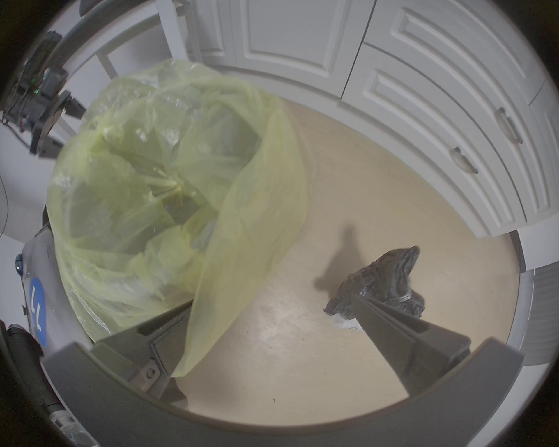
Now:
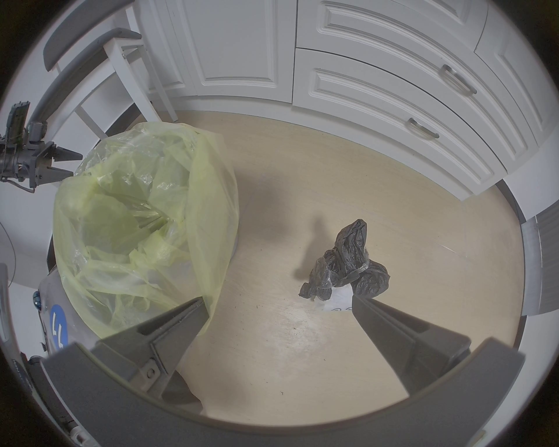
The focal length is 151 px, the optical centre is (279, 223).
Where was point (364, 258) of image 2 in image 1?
[406, 287]
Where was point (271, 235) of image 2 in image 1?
[297, 235]
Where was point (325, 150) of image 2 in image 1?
[365, 156]
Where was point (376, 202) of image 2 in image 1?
[406, 222]
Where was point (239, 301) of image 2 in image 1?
[249, 302]
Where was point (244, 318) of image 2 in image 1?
[251, 321]
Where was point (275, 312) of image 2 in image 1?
[286, 320]
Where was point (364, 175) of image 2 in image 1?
[399, 192]
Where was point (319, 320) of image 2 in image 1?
[329, 335]
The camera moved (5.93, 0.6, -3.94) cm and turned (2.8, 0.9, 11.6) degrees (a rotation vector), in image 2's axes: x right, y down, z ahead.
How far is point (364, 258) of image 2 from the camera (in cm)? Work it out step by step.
Match in image 1: (406, 287)
Lens distortion: too large to triangulate
Depth by eye ~ 19.1 cm
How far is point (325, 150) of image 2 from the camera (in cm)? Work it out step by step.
Match in image 1: (365, 156)
Lens distortion: too large to triangulate
Depth by eye ~ 44.4 cm
